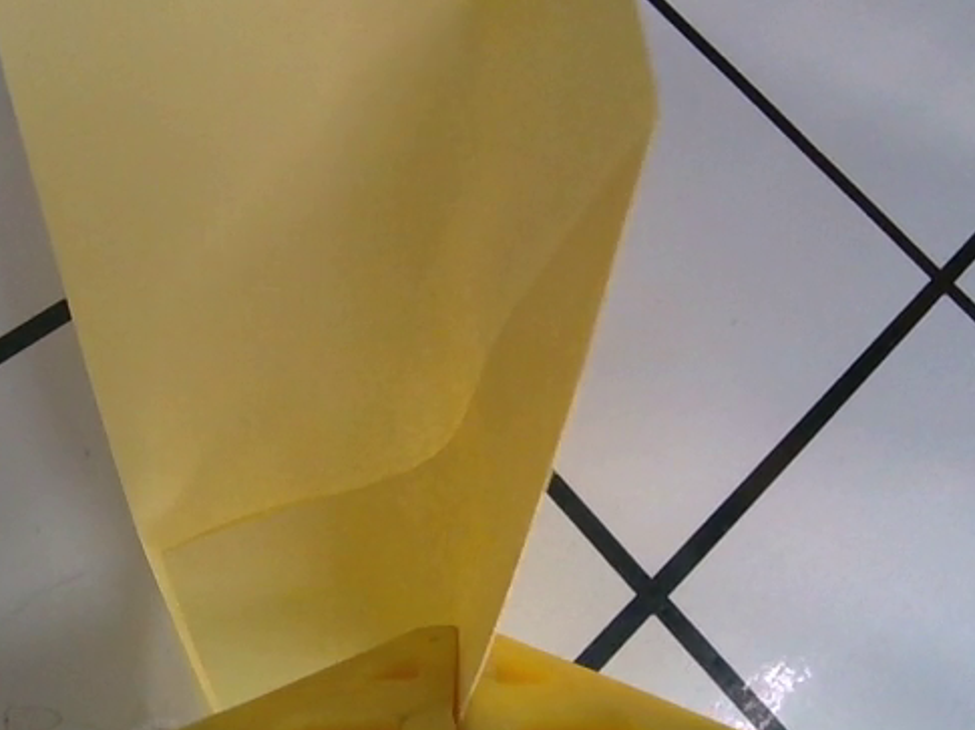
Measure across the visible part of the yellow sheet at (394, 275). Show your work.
True size: about 9.7 cm
Endpoints: (70, 303), (609, 258)
Apparent size = sqrt((609 - 70)^2 + (303 - 258)^2) = 541 px
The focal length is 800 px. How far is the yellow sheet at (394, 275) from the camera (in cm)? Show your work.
Distance from the camera = focal length * true size / apparent size = 800 * 9.7 / 541 = 14.3 cm
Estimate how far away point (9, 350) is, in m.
0.128
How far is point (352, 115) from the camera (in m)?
0.149
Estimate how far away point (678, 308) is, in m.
0.156
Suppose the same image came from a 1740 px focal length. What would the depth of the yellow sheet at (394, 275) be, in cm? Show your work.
Distance from the camera = focal length * true size / apparent size = 1740 * 9.7 / 541 = 31.2 cm
